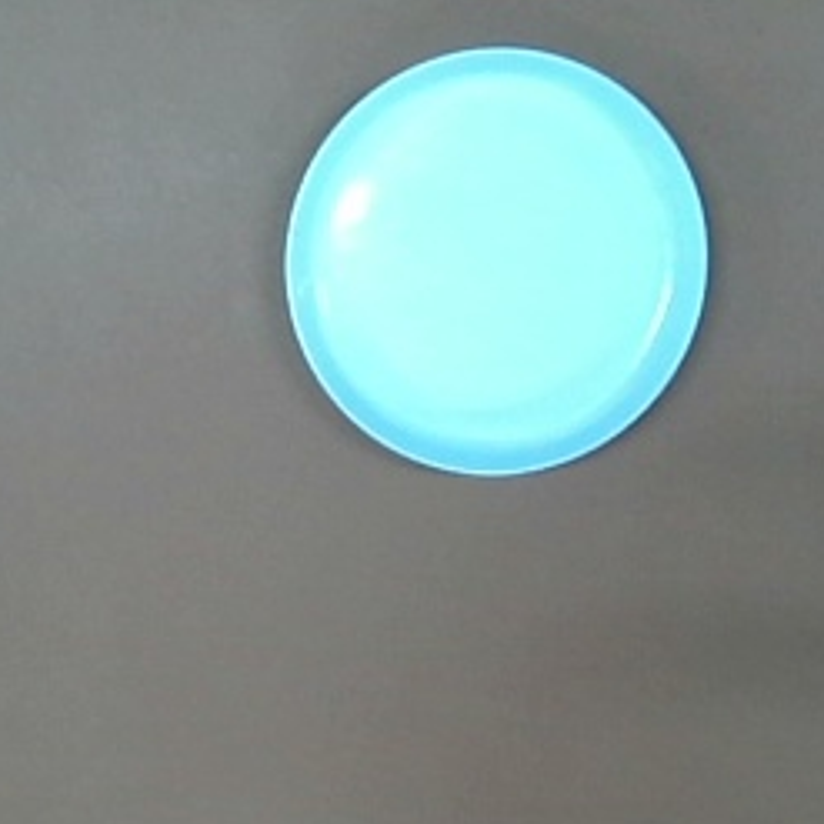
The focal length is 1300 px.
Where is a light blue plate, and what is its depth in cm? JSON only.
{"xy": [502, 261], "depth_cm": 58.3}
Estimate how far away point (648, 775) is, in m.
0.64
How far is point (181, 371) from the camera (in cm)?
61.2
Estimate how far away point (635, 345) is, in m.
0.58
